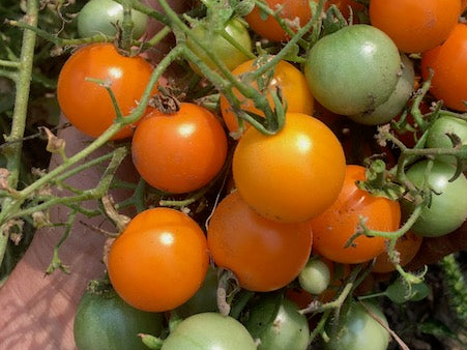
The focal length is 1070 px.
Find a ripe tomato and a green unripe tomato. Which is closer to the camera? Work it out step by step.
Ripe tomato: at (290, 169), depth ≈ 26.4 cm
Green unripe tomato: at (113, 330), depth ≈ 29.3 cm
Compare the depths: 26.4 < 29.3
Closer: ripe tomato
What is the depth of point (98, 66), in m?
0.294
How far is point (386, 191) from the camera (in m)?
0.295
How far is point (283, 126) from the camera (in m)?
0.267
